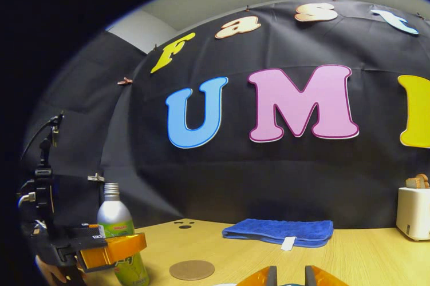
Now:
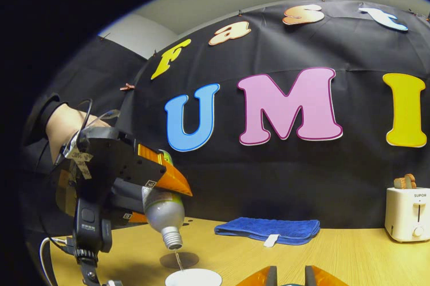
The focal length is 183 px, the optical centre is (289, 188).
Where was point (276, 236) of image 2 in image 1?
[293, 239]
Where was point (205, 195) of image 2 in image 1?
[209, 195]
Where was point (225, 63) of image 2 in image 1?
[233, 57]
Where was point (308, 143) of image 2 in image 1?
[323, 142]
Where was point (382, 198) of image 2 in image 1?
[394, 198]
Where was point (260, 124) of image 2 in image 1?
[273, 121]
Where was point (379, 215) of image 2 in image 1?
[391, 215]
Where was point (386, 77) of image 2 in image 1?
[401, 78]
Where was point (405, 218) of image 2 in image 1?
[422, 217]
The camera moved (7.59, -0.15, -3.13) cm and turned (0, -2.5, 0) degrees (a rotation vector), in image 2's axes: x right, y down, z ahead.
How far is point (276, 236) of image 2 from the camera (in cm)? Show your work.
In image 1: (293, 239)
Lens distortion: too large to triangulate
Estimated depth ≈ 54.4 cm
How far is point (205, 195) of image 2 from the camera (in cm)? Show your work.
In image 1: (209, 195)
Lens distortion: too large to triangulate
Estimated depth ≈ 78.1 cm
